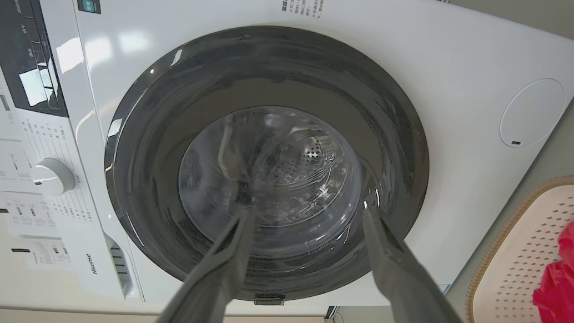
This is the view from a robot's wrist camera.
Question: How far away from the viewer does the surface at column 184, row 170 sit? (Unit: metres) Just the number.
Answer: 0.430

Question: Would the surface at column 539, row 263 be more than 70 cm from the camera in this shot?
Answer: no

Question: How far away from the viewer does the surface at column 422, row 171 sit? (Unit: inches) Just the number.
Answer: 17.2

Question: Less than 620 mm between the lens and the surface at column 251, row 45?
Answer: yes

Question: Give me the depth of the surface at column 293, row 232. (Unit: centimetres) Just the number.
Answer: 53.0

